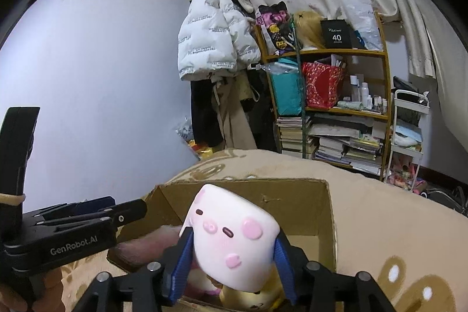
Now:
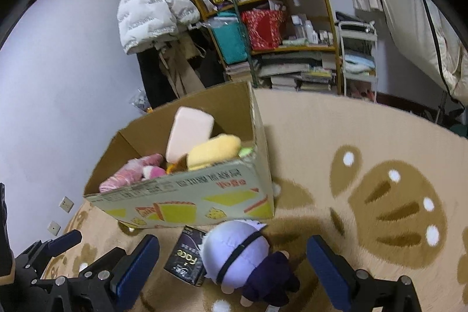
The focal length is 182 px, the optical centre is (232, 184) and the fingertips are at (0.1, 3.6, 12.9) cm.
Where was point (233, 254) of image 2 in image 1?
out of view
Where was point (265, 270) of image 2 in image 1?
out of view
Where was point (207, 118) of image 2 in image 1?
[273, 224]
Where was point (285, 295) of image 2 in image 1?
out of view
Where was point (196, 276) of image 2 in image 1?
out of view
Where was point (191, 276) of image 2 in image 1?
out of view
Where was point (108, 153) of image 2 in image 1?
[141, 218]
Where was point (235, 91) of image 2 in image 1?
[311, 190]
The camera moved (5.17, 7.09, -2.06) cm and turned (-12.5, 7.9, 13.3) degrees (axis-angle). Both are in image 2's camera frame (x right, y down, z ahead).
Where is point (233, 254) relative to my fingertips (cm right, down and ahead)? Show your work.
Match in image 1: out of view, so can't triangulate
Depth by eye ≈ 15.5 cm
Right of the camera ≈ 0.0 cm
Down from the camera ≈ 6.3 cm
Offset = (right, down, depth) - fingertips = (0.0, 6.3, 15.5) - (0.1, 3.6, 12.9) = (-0.1, 2.7, 2.6) cm
Between the fingers? no
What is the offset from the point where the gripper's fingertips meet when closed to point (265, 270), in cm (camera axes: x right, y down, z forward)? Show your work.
Match in image 1: out of view, so can't triangulate
Depth by eye ≈ 15.0 cm
Right of the camera ≈ 2.9 cm
Down from the camera ≈ 7.8 cm
Offset = (right, down, depth) - fingertips = (2.9, 7.8, 15.0) - (0.1, 3.6, 12.9) = (2.8, 4.2, 2.1) cm
Between the fingers? no
